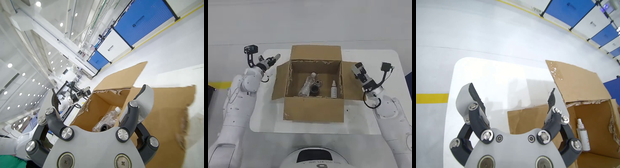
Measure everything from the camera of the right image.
* **the box at (578, 82) z-depth:** 19.9 centimeters.
* **the spray bottle at (582, 135) z-depth:** 31.5 centimeters.
* **the spray bottle at (582, 135) estimated length:** 14.3 centimeters.
* **the spray bottle at (582, 135) est. width:** 4.0 centimeters.
* **point-to-point distance the box at (578, 82)–the spray bottle at (582, 135):** 28.9 centimeters.
